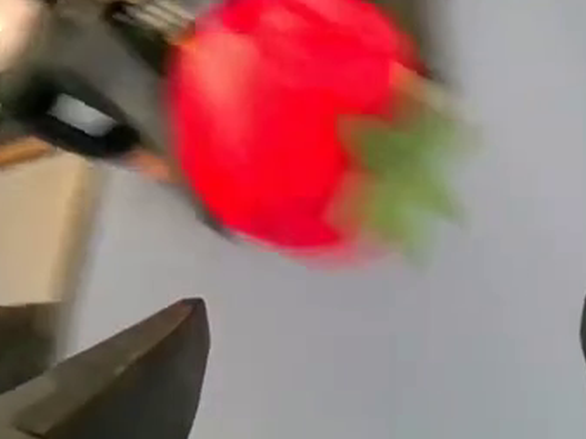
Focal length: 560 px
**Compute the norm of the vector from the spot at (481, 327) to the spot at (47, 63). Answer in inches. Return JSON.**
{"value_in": 11.6}

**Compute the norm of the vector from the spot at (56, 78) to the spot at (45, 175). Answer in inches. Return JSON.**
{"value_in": 99.8}

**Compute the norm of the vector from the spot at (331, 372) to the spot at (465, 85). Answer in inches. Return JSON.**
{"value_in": 10.5}

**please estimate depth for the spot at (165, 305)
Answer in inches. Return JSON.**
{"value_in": 19.3}

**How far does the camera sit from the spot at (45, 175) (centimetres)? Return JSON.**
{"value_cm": 252.1}

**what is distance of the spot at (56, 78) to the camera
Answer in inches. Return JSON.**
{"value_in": 7.5}

